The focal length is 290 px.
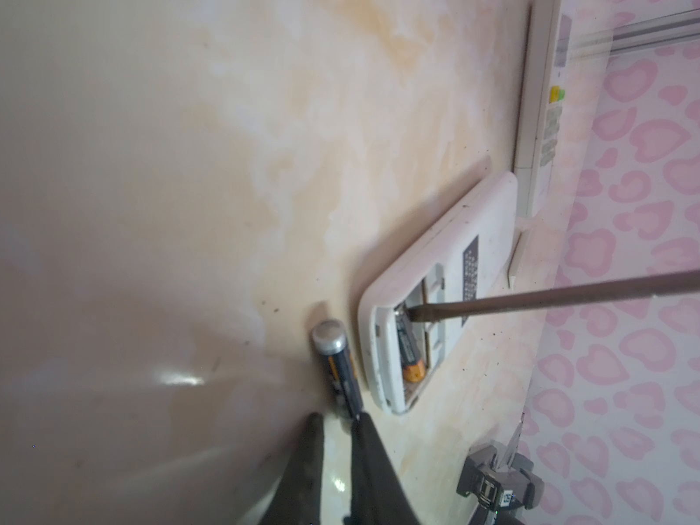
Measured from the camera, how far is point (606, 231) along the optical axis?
608mm

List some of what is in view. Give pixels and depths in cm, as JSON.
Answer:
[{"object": "screwdriver", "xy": [586, 295], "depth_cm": 8.0}, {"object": "face-down remote control", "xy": [451, 254], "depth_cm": 11.3}, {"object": "batteries", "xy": [334, 359], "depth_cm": 8.7}]

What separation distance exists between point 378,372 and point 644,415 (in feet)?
2.45

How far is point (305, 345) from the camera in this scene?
0.09 meters

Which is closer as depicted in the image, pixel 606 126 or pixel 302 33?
pixel 302 33

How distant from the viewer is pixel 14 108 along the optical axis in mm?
36

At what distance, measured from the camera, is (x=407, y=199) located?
11.5 cm

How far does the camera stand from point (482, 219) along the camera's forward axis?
0.14 meters

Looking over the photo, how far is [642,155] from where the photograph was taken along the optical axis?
58.1 cm

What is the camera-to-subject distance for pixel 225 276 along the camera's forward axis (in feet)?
0.21

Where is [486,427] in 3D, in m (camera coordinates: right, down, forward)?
(0.155, 0.177, 0.342)

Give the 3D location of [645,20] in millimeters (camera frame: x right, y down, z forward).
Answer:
(526, -403, 549)

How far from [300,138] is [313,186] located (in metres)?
0.01

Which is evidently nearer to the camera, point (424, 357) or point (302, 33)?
point (302, 33)

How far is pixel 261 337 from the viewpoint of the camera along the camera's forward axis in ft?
0.24

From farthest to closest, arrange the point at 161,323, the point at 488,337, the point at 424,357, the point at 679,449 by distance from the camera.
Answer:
the point at 679,449 > the point at 488,337 > the point at 424,357 > the point at 161,323

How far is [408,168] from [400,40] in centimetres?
3.8

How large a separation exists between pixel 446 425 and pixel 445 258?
15.6 centimetres
